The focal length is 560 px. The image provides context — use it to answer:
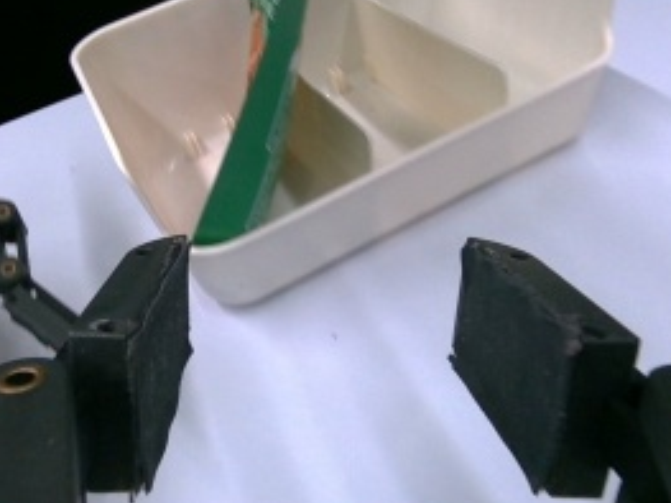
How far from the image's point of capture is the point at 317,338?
245 millimetres

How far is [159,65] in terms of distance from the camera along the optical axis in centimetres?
28.6

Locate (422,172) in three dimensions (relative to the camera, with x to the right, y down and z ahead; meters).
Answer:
(0.037, -0.035, 0.247)

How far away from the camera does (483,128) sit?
24.7 centimetres

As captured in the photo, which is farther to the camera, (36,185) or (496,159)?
(36,185)

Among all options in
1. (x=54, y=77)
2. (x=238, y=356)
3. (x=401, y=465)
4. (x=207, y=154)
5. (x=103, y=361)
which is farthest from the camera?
(x=54, y=77)

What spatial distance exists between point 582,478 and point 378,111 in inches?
11.20

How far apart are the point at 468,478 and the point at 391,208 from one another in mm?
114

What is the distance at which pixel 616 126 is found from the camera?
0.308 m

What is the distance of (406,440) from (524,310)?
0.141m

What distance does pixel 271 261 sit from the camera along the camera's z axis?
235 mm

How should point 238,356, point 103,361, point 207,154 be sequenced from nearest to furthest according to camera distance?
point 103,361
point 238,356
point 207,154

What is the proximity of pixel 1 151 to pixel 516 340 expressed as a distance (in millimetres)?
391

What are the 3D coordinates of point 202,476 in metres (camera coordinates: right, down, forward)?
(-0.051, 0.086, 0.211)

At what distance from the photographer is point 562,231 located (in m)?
0.265

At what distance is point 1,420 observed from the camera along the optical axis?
0.058m

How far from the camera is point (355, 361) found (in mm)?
235

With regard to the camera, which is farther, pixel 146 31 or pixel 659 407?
pixel 146 31

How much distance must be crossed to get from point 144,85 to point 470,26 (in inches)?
8.08

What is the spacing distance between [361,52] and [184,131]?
122mm

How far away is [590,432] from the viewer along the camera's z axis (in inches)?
3.03

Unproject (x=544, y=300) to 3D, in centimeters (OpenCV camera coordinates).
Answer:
(2.9, 0.7, 8.1)

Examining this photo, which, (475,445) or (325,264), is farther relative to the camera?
(325,264)
